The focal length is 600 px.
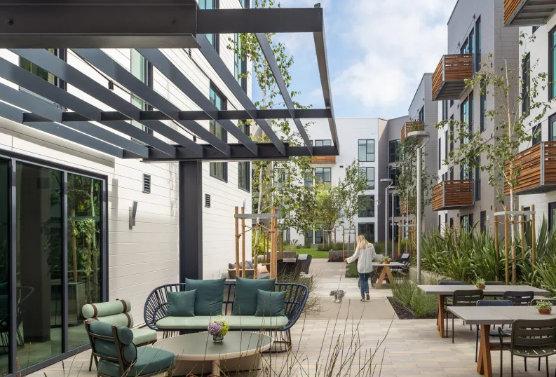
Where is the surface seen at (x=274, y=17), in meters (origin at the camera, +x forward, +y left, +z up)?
(3.81, 0.02, 1.08)

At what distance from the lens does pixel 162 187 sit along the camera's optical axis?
39.1 ft

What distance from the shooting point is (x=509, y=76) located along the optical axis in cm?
1835

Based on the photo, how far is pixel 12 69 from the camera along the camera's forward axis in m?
5.24

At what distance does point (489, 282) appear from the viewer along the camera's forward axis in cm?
1187

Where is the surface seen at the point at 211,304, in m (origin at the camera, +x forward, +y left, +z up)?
(9.08, 1.01, -1.75)

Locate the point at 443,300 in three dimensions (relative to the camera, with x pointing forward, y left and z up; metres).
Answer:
(9.87, -2.71, -1.83)

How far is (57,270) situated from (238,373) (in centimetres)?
485

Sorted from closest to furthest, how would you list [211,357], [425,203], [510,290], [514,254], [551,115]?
[211,357] < [510,290] < [514,254] < [551,115] < [425,203]

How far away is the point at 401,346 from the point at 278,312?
6.43ft

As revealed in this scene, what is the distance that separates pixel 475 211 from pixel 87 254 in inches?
658

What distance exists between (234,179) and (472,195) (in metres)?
8.83

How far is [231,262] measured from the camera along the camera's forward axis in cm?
1928

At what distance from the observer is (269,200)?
1884cm

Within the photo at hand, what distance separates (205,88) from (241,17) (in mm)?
11806

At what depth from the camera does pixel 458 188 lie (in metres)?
22.3

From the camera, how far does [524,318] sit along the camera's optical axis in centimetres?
656

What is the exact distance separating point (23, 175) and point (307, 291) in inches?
167

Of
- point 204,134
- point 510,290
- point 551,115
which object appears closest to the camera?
point 204,134

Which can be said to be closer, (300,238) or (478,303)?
(478,303)

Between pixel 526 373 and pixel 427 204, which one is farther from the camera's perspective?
pixel 427 204

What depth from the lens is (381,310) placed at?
507 inches

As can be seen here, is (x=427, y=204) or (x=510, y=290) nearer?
(x=510, y=290)
